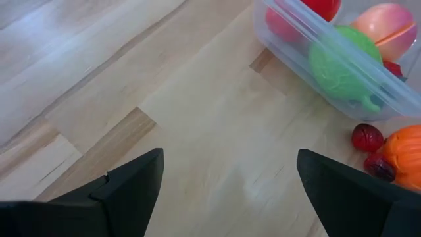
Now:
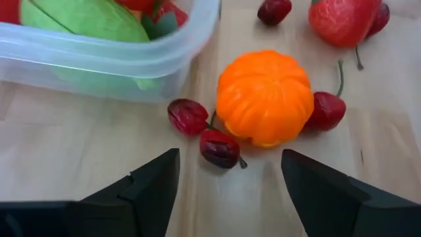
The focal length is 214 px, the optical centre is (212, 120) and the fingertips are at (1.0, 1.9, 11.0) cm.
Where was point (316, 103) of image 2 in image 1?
out of view
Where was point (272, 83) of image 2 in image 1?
out of view
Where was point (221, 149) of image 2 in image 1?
[387, 169]
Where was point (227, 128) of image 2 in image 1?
[393, 160]
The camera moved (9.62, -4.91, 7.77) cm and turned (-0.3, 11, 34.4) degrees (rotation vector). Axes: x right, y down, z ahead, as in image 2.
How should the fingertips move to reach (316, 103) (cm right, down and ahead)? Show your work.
In image 1: out of view, so can't triangulate
Estimated depth ~ 12.2 cm
Right of the camera = (x - centre x) * depth / focal length = (316 - 212) * 12.2 / 214 = 5.9 cm
Down from the camera = (y - centre y) * depth / focal length = (103 - 120) * 12.2 / 214 = -1.0 cm
Offset = (right, down, depth) - fingertips = (5.9, -1.0, 12.2) - (1.0, 1.9, 11.0) = (4.9, -2.9, 1.2) cm
Between the fingers? no
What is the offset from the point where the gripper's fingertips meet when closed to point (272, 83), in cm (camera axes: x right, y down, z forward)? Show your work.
In image 1: out of view, so can't triangulate
Estimated depth ~ 10.3 cm
Right of the camera = (x - centre x) * depth / focal length = (272 - 212) * 10.3 / 214 = 2.9 cm
Down from the camera = (y - centre y) * depth / focal length = (83 - 120) * 10.3 / 214 = -1.8 cm
Offset = (right, down, depth) - fingertips = (2.9, -1.8, 10.3) - (1.0, 1.9, 11.0) = (1.9, -3.7, -0.7) cm
Between the fingers? no
